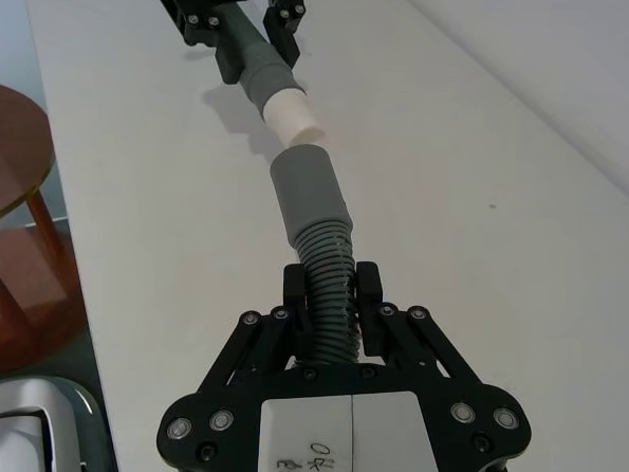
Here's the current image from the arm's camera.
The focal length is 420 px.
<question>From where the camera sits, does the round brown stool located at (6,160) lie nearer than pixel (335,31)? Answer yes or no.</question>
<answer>No.</answer>
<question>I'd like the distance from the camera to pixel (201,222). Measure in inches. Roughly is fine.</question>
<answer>The depth is 13 in.</answer>
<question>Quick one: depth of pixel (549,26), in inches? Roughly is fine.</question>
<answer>Looks like 17 in.</answer>
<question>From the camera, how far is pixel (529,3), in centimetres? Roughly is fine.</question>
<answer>44 cm from the camera.</answer>
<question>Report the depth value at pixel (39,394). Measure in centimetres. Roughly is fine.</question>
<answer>Somewhere near 69 cm.</answer>
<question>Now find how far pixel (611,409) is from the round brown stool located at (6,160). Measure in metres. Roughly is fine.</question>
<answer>~0.88 m</answer>
